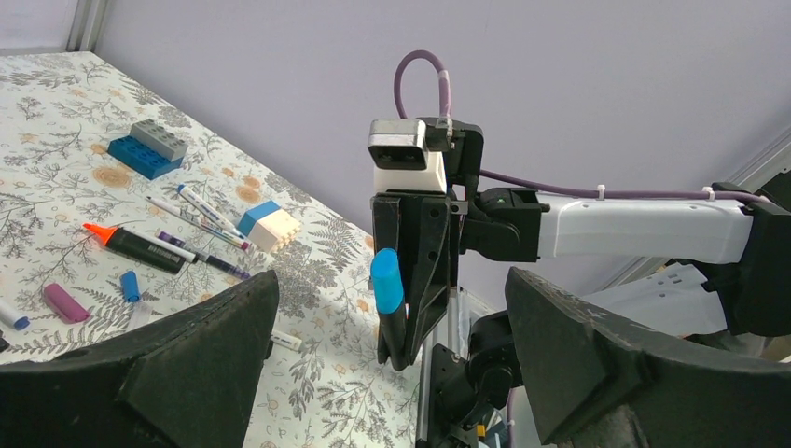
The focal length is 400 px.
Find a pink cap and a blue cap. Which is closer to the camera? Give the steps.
Pink cap: pixel (62, 302), depth ~ 33.8 cm
Blue cap: pixel (385, 271), depth ~ 23.9 cm
Comparison: 23.9 < 33.8
Closer to the camera: blue cap
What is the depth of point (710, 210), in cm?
35.6
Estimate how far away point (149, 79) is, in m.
0.703
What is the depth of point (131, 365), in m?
0.067
